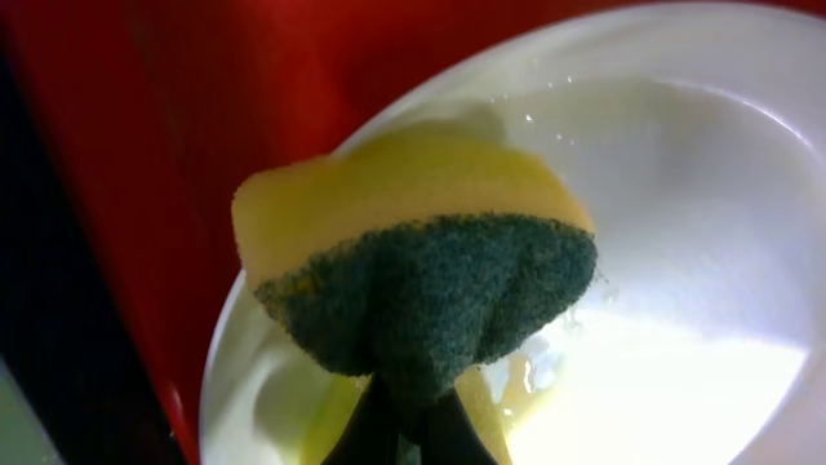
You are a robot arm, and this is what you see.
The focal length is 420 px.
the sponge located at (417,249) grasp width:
6.3 centimetres
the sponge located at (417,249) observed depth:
7.0 centimetres
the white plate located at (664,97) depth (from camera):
9.1 centimetres
